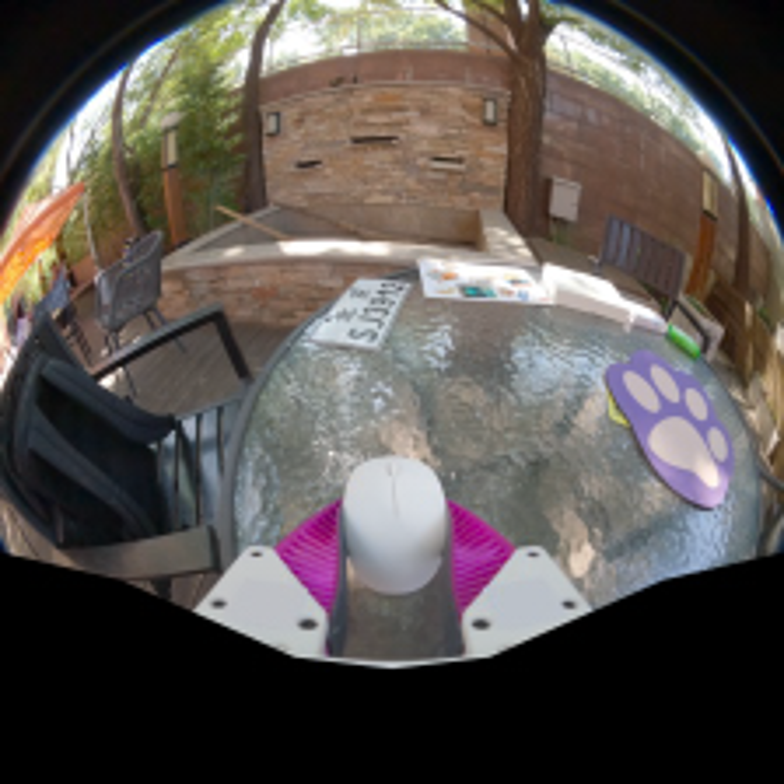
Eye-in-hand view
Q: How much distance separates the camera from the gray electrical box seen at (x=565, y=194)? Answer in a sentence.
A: The gray electrical box seen at (x=565, y=194) appears at a camera distance of 221.9 cm.
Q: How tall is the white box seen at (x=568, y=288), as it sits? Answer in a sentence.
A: The white box seen at (x=568, y=288) rises 2.7 cm from the table.
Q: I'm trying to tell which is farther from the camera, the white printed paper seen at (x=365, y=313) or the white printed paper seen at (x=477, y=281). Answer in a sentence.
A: Of the white printed paper seen at (x=365, y=313) and the white printed paper seen at (x=477, y=281), the camera is farther from the white printed paper seen at (x=477, y=281).
